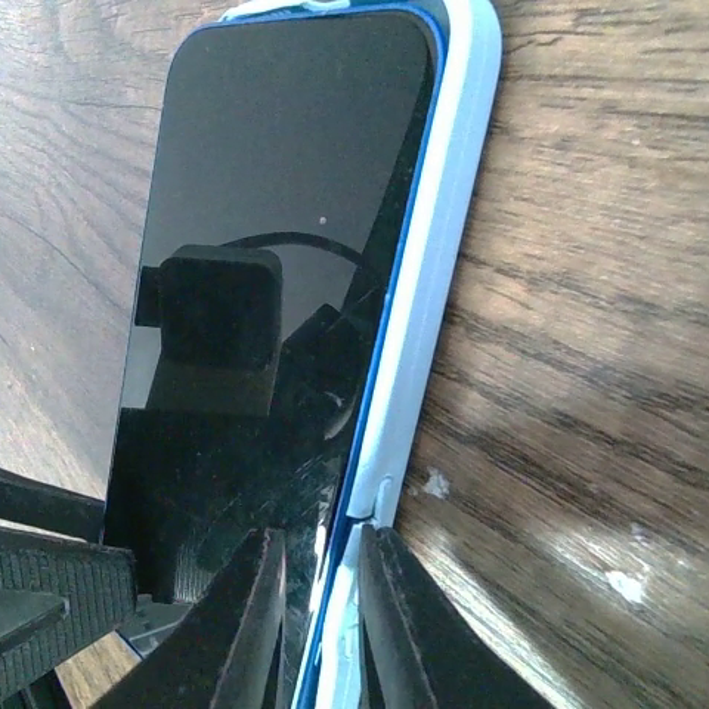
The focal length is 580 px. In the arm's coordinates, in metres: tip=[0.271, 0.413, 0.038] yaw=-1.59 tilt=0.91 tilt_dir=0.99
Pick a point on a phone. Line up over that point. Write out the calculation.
Phone: pixel (296, 117)
Spot straight below the gripper: (341, 556)
Gap right in the picture ≈ -0.009 m
Gap up in the picture ≈ 0.077 m
Picture right, in the arm's axes = (cos(yaw), sin(yaw)) = (cos(-1.59), sin(-1.59)) = (-0.019, -1.000)
Picture up, in the arm's axes = (-sin(yaw), cos(yaw)) = (1.000, -0.019)
Move = gap right × picture right + gap up × picture up = -0.009 × (-0.019, -1.000) + 0.077 × (1.000, -0.019) = (0.077, 0.008) m
New position = tip + move = (0.271, 0.413) + (0.077, 0.008) = (0.348, 0.421) m
Length of the move = √(0.077² + 0.008²) = 0.077 m
Lined up to begin with (within 0.02 m)? 0.077 ≥ 0.02, so no
